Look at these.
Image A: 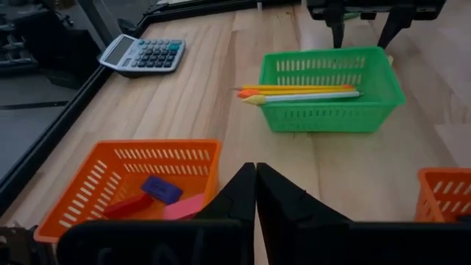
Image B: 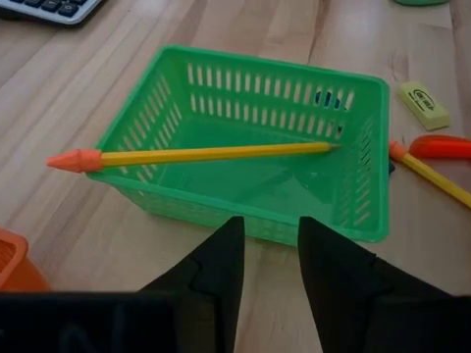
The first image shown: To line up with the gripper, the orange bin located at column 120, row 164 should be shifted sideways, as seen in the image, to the right.
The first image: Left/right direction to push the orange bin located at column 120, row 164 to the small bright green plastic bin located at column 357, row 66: right.
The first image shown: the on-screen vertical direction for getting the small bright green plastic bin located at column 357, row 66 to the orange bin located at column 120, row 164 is down
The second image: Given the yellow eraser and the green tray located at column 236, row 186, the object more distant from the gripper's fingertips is the yellow eraser.
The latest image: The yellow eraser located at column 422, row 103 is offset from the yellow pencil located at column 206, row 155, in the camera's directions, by 0.170 m to the right, 0.049 m up and 0.070 m forward.
